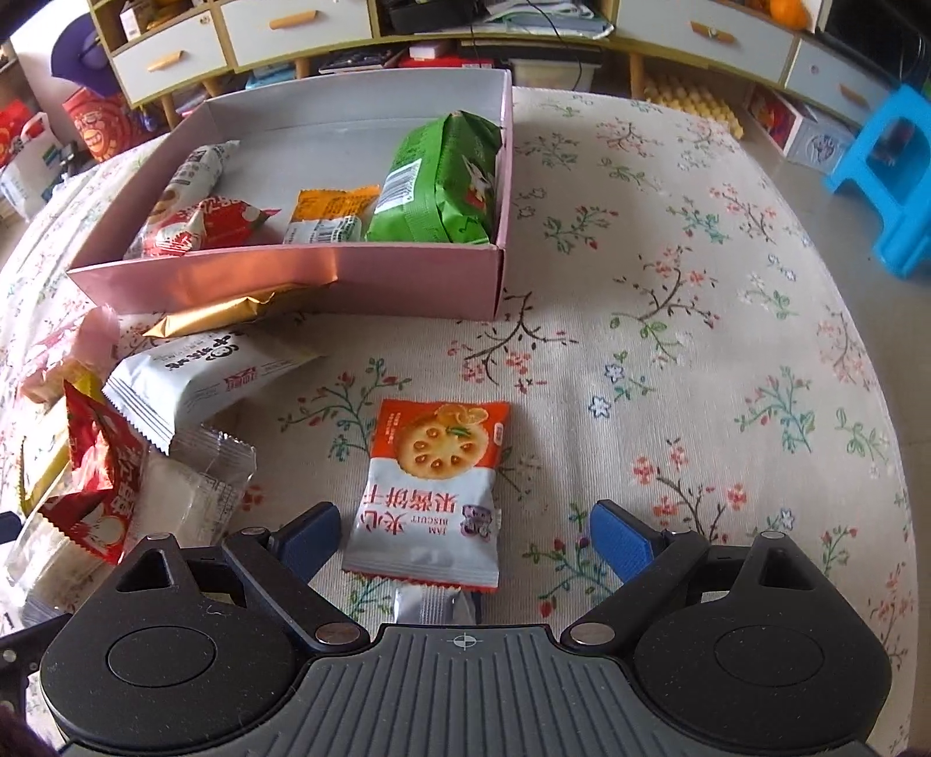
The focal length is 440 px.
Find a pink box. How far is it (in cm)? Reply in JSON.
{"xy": [321, 132], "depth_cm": 27.5}
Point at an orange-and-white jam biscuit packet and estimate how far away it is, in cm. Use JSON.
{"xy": [425, 524], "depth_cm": 14.2}
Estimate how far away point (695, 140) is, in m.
0.28
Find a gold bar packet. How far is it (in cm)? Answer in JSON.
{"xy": [279, 300], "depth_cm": 14.8}
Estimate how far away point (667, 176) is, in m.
0.25
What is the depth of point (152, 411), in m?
0.13
